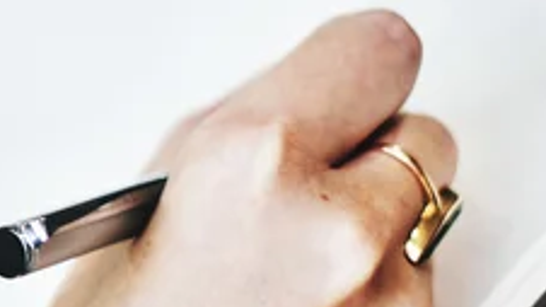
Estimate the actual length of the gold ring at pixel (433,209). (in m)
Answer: 0.020m
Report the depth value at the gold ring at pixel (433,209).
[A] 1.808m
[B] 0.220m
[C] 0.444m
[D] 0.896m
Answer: C
